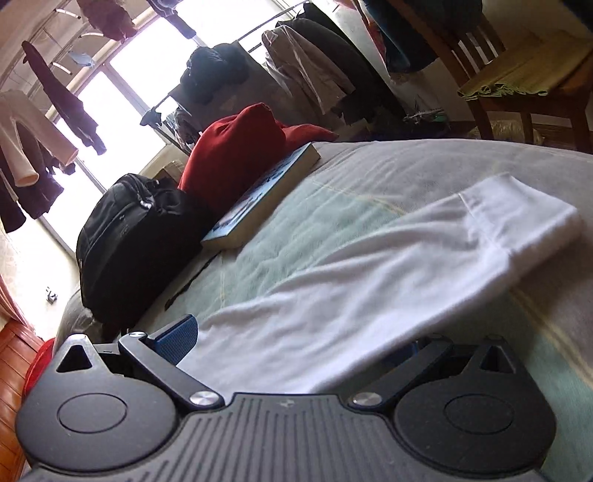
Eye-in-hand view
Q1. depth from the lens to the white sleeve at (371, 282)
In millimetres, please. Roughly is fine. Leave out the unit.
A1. 159

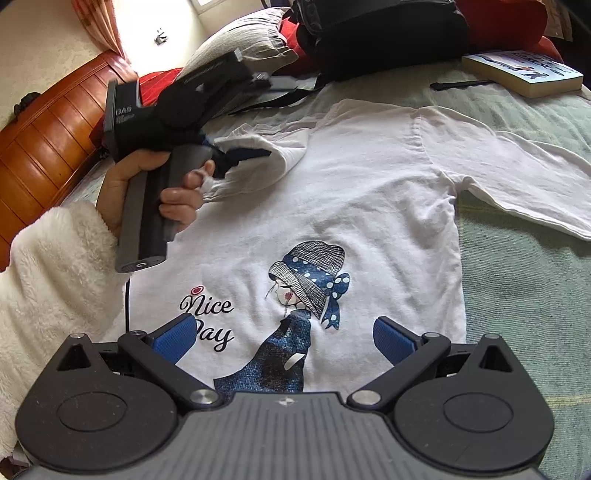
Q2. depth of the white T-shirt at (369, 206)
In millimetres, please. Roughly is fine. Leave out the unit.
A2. 222

